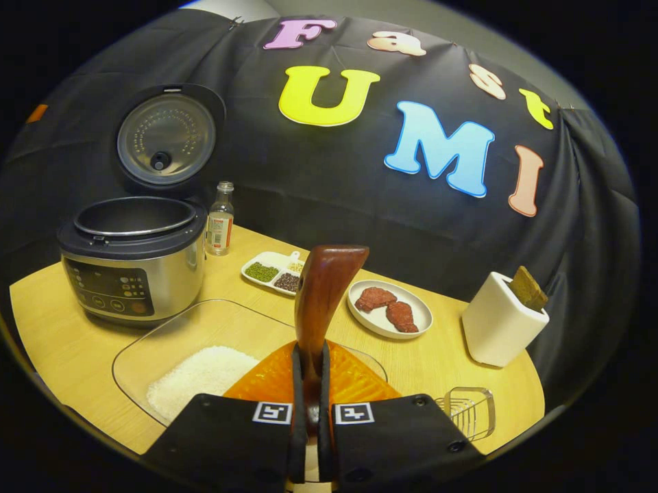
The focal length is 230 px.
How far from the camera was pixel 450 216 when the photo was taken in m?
0.674

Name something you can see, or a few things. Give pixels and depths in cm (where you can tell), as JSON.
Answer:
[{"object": "white chopstick holder", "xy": [499, 329]}, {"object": "small clear rack", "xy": [468, 411]}, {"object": "rice cooker", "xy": [132, 253], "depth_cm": 16.2}, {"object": "small bottle", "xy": [221, 219], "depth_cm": 45.7}, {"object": "dark wooden spoon", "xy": [321, 294], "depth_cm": 10.1}]

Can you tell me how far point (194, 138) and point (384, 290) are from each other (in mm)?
548

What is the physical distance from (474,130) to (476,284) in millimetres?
677

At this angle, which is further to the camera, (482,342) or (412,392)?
(482,342)

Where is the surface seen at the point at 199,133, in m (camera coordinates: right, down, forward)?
(-0.213, -0.221, 0.277)

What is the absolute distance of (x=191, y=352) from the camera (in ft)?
0.731

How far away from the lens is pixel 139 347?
0.603 feet

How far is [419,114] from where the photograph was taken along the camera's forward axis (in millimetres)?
581

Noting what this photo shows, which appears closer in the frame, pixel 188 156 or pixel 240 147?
pixel 188 156

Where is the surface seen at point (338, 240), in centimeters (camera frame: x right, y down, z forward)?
(3.4, -2.3, 75.4)

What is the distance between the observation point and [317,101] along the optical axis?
595 millimetres

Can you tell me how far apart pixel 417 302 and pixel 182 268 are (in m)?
0.489

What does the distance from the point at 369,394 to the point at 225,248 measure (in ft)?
1.680

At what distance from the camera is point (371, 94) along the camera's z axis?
0.569 metres

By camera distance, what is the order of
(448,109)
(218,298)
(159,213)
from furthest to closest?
(448,109)
(218,298)
(159,213)

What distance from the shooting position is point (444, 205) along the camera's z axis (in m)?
0.667

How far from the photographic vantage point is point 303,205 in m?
0.727
